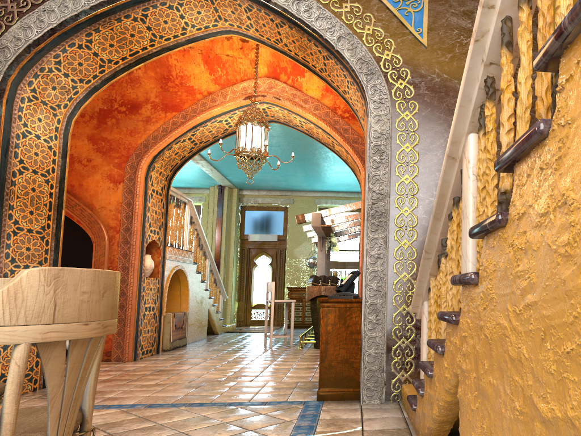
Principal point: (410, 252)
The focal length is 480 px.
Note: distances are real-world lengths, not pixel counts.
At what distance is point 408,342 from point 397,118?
237 cm

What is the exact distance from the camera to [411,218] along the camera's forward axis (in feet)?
16.7

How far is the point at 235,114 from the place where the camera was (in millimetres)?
8491

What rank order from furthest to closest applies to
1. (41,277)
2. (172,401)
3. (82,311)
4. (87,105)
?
(87,105) > (172,401) > (82,311) > (41,277)

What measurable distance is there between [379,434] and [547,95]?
3.00 m

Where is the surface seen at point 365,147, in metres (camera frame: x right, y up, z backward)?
(-0.52, 1.28, -5.86)

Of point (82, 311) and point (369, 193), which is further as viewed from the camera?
point (369, 193)

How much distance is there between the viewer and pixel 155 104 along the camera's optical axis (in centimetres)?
803

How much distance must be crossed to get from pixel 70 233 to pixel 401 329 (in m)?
6.94

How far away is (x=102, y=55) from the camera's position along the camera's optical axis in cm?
550

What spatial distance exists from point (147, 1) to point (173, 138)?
3.17m

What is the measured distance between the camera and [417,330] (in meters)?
5.01

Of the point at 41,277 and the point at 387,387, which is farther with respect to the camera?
the point at 387,387

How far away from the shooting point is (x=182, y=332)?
9.74 meters

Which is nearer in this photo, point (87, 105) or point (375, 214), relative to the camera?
point (375, 214)

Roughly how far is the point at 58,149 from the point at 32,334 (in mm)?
5494

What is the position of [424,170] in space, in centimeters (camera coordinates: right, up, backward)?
(17, 87, -515)

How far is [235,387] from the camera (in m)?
5.62

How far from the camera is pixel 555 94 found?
143 cm

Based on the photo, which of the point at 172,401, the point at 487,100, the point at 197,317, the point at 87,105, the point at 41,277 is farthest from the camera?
the point at 197,317

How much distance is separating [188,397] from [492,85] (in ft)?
14.8

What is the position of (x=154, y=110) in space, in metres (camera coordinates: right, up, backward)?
(-4.23, 2.35, -8.03)

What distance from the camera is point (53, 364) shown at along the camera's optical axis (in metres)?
1.43
